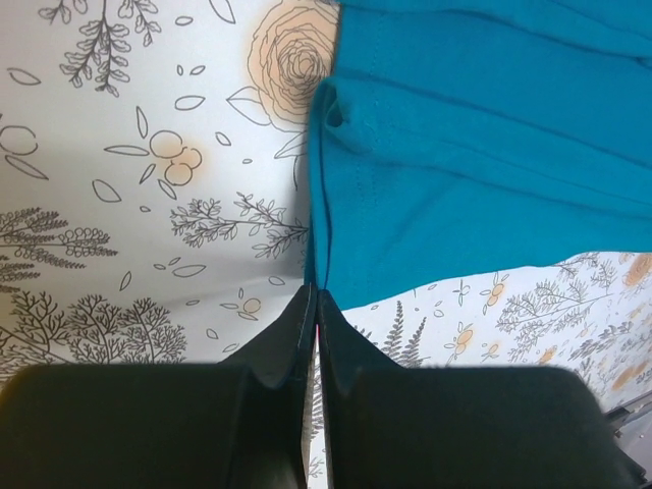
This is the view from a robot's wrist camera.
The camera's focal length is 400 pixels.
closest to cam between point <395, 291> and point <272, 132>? Point <272, 132>
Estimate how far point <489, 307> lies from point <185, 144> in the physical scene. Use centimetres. 21.0 cm
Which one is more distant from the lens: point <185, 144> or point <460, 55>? Point <460, 55>
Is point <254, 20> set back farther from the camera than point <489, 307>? No
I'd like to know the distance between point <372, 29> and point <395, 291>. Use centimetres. 11.6 cm
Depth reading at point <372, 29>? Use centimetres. 13.3 cm
